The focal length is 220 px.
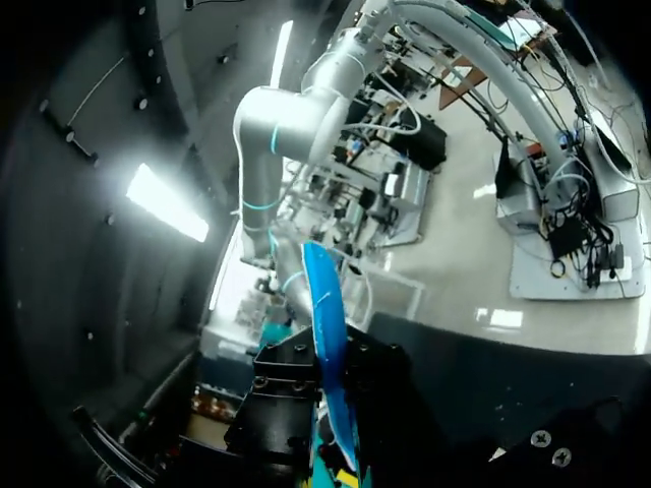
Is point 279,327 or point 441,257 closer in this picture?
point 441,257

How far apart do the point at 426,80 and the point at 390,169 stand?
2663mm

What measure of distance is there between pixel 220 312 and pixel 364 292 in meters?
4.916

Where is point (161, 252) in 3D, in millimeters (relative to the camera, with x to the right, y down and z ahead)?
(-3242, 13, 3040)

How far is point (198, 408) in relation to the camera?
7.938 ft

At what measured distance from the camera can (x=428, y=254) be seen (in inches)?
64.83

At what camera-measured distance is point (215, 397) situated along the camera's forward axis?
2.718 m

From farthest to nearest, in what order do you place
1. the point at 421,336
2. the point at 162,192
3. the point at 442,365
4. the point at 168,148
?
1. the point at 168,148
2. the point at 162,192
3. the point at 421,336
4. the point at 442,365

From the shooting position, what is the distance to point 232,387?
142.0 cm

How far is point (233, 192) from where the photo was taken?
18.236 ft

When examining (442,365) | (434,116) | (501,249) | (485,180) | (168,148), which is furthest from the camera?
(434,116)

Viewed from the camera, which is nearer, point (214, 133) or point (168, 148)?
point (168, 148)

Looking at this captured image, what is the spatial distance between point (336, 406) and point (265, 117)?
14.18 inches

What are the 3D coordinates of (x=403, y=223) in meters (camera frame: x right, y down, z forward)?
(0.672, -0.284, 2.039)

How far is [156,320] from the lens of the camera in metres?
3.204

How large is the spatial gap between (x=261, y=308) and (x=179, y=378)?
320.2 cm

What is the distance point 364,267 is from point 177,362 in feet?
15.391

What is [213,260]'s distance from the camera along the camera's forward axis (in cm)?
517.7

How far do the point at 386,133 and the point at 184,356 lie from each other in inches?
227.95

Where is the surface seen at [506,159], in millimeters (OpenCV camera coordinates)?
(724, -394, 631)

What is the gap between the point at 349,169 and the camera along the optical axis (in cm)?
202.4

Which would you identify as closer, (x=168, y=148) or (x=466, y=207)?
(x=466, y=207)

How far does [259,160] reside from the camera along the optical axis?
35.3 centimetres
